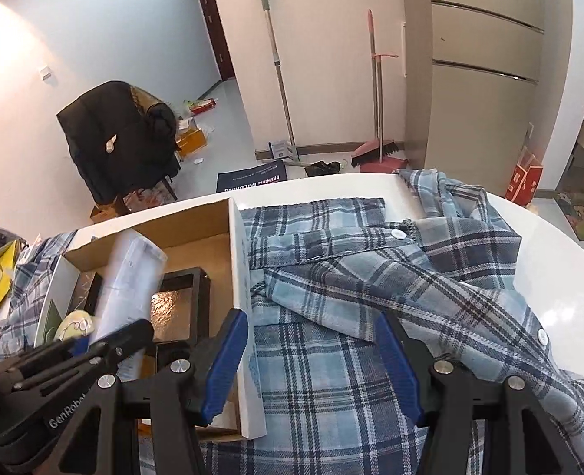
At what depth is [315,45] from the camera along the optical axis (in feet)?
3.629

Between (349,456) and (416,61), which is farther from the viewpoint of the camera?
(416,61)

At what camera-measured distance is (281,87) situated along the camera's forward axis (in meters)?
1.289

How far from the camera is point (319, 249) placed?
0.212 metres

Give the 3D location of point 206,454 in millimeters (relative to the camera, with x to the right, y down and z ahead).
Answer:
(-61, 145, 129)

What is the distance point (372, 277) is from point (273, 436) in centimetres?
12.6

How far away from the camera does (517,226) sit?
201mm

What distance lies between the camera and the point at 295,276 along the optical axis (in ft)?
0.683

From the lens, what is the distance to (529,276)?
164 millimetres

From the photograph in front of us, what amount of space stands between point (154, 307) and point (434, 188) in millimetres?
282

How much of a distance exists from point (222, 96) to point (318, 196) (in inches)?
133.65

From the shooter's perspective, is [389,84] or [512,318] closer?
[512,318]

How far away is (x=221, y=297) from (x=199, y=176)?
1.725 metres

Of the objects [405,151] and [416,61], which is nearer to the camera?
[416,61]

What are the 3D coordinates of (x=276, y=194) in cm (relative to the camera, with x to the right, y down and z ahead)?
(-1.7, -4.7, 29.0)

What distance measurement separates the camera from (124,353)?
12.7 cm

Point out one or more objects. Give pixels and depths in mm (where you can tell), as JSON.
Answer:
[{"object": "round white desk", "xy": [570, 284]}, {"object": "blue plaid shirt", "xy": [397, 284], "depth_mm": 160}]

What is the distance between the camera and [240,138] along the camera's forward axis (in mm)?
2010
